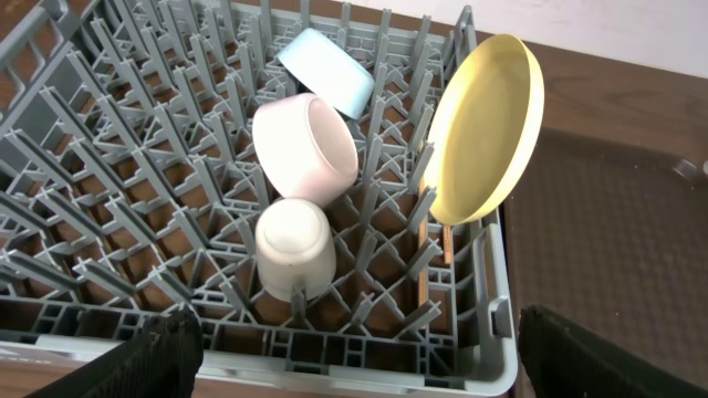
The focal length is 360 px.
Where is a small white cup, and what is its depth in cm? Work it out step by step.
Position in the image: (318, 62)
Endpoints: (292, 42), (367, 103)
Size in the image = √((367 - 292)² + (103 - 42)²) = 97 px
Actual size ≈ 10.2 cm
Distance = focal length × actual size / size in the image = 360 × 10.2 / 97 = 37.9 cm
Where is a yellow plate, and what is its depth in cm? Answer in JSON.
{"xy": [485, 126], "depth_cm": 36.3}
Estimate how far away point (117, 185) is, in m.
0.377
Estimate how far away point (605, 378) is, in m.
0.062
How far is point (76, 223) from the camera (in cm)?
32.8
